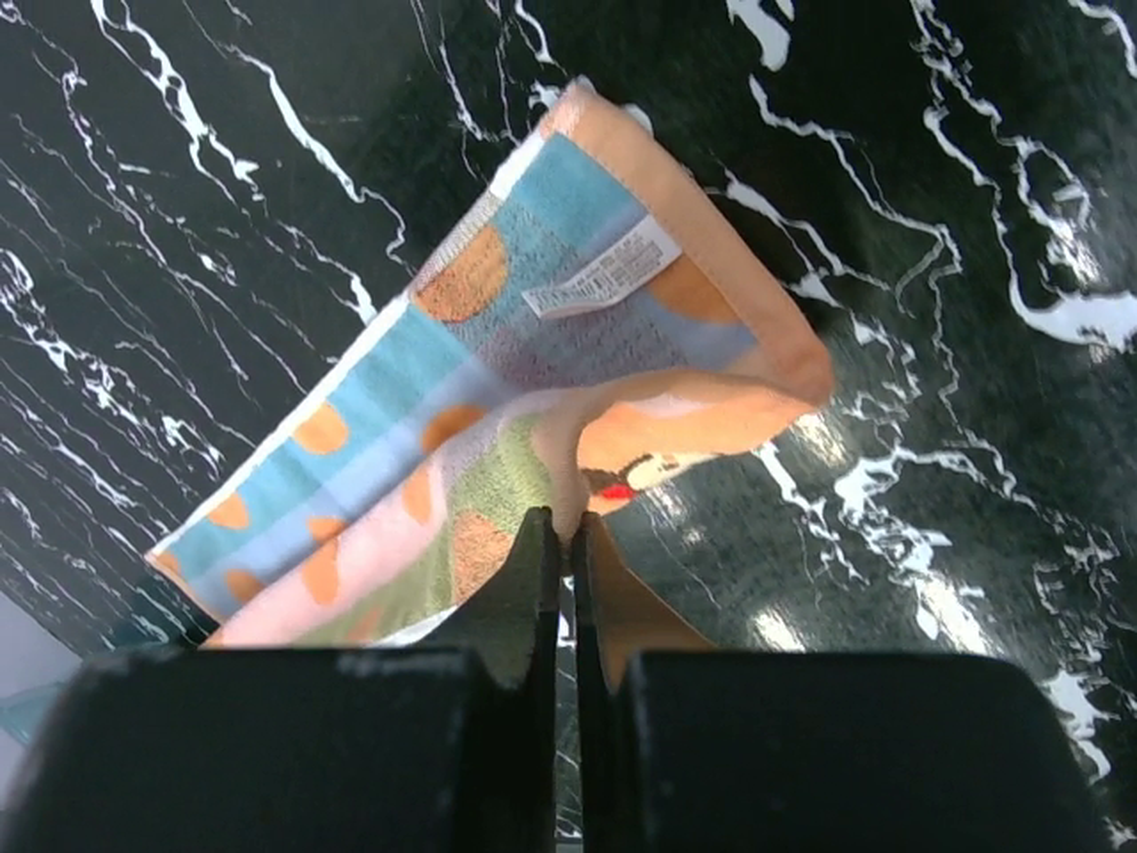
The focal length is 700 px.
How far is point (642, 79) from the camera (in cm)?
18.8
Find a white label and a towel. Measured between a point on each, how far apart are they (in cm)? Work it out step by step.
White label: pixel (596, 276), depth ≈ 22.2 cm
Towel: pixel (516, 338), depth ≈ 24.9 cm
Difference across the image ≈ 3.2 cm
Depth difference = 24.9 − 22.2 = 2.7 cm
Distance = √(difference across the image² + depth difference²) = √(3.2² + 2.7²) = 4.2 cm
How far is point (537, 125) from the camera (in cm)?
20.7
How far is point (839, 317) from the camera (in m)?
0.204
